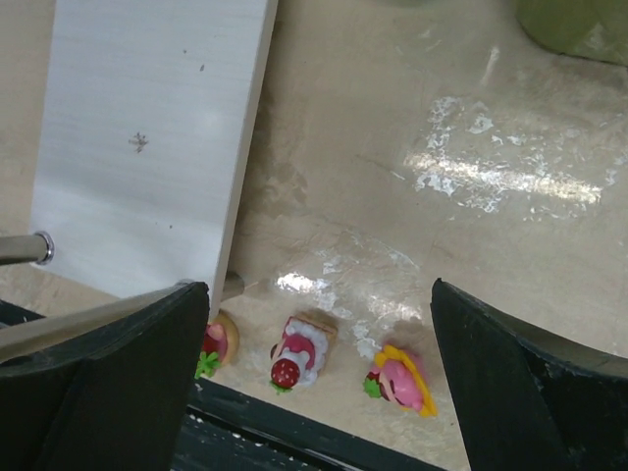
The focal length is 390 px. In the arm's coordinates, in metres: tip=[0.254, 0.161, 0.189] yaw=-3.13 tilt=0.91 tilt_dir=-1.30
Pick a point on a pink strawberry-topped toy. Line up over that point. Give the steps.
Pink strawberry-topped toy: at (299, 357)
Going straight down, the gripper lands at: (387, 261)
Gap right in the picture ≈ -0.058 m
Gap up in the picture ≈ -0.070 m
Picture right, in the arm's axes = (cos(yaw), sin(yaw)) = (cos(-3.13), sin(-3.13)) = (-1.000, -0.012)
Picture up, in the arm's axes = (-sin(yaw), cos(yaw)) = (0.012, -1.000)
Move = gap right × picture right + gap up × picture up = -0.058 × (-1.000, -0.012) + (-0.070) × (0.012, -1.000) = (0.057, 0.071) m
Target = tip + move = (0.254, 0.161) + (0.057, 0.071) = (0.311, 0.232) m
Distance to move = √(0.057² + 0.071²) = 0.091 m
Already lined up (within 0.02 m)? 0.091 ≥ 0.02, so no
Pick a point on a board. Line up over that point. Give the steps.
Board: at (153, 87)
Going straight down, the gripper lands at: (387, 261)
Gap right in the picture ≈ -0.173 m
Gap up in the picture ≈ 0.138 m
Picture right, in the arm's axes = (cos(yaw), sin(yaw)) = (cos(-3.13), sin(-3.13)) = (-1.000, -0.012)
Picture up, in the arm's axes = (-sin(yaw), cos(yaw)) = (0.012, -1.000)
Move = gap right × picture right + gap up × picture up = -0.173 × (-1.000, -0.012) + 0.138 × (0.012, -1.000) = (0.175, -0.136) m
Target = tip + move = (0.254, 0.161) + (0.175, -0.136) = (0.429, 0.025) m
Distance to move = √(0.175² + (-0.136)²) = 0.222 m
Already lined up (within 0.02 m)? 0.222 ≥ 0.02, so no
